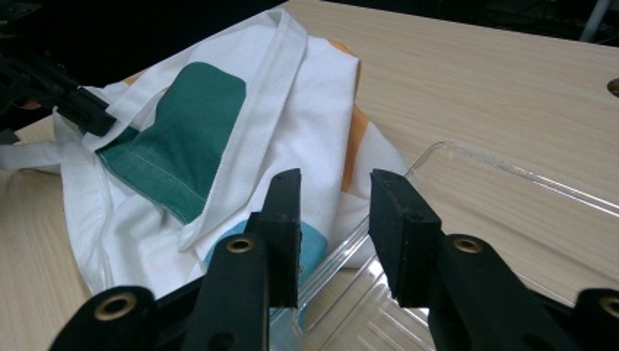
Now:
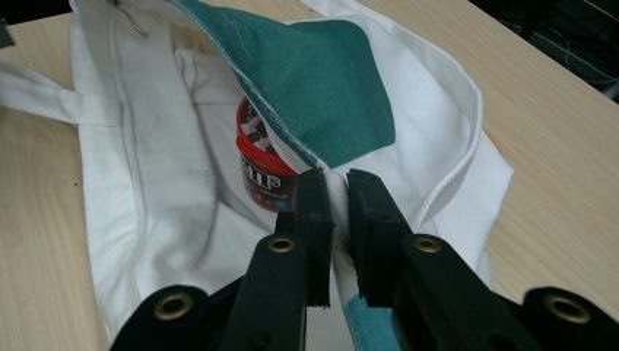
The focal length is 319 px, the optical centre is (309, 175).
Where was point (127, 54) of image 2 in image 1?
hidden
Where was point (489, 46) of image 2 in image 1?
[391, 32]
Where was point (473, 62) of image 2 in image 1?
[379, 46]
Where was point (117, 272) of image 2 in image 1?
[91, 247]
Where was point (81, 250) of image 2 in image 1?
[70, 254]
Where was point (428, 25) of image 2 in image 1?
[338, 35]
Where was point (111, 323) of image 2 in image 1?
[90, 285]
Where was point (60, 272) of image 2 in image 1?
[55, 272]
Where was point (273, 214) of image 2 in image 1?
hidden
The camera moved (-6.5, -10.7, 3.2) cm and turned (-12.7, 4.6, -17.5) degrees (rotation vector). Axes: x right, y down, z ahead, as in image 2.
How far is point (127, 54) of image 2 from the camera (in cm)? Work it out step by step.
In image 1: hidden, so can't triangulate
Depth by eye ≈ 26.4 cm
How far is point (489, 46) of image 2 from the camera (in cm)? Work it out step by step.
In image 1: (391, 32)
Lens distortion: small
With the camera's turn undone = (391, 32) rotated by (12.7, -4.6, 17.5) degrees = (427, -25)
Parallax in y = -25 − 46 = -71 px
Pixels from centre = -25 − 175 = -200 px
Depth = (focal length × move down − pixels from centre × move ahead) ÷ parallax = (319 × (-10.7) − (-200) × 3.2) ÷ (-71) = (-3413.3 − (-640)) ÷ (-71) = -2773.3 ÷ (-71) = 39.1 cm
